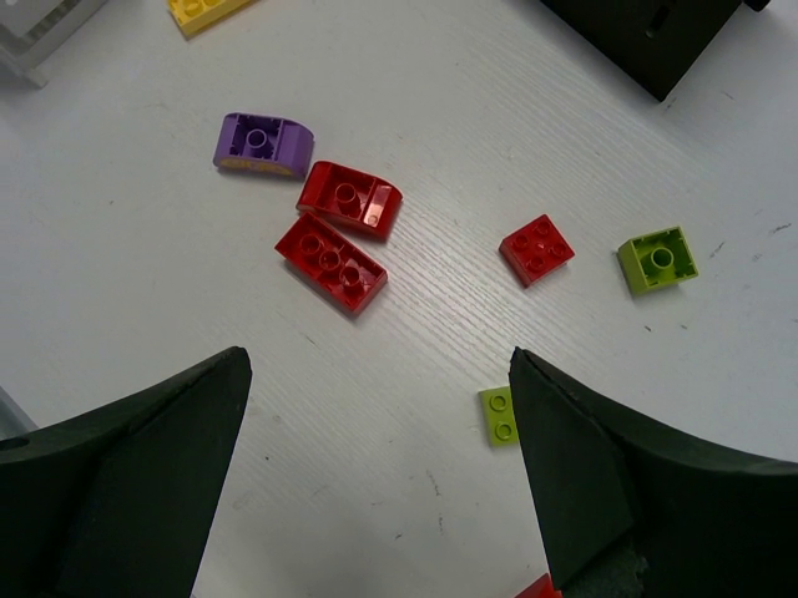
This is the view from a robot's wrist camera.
If a person has spotted the purple lego at <262, 143>, is looking leftward in the picture the right advice for finding the lime green lego at <655, 261>?
=> no
With the photo rotated by one half turn, is the lime green lego at <655, 261> to the left or right of the purple lego at <262, 143>?
=> left
Taking image rows numbered from the bottom, is the row of the lime green lego at <655, 261> minus the row of the purple lego at <262, 143> positive or negative?
=> negative
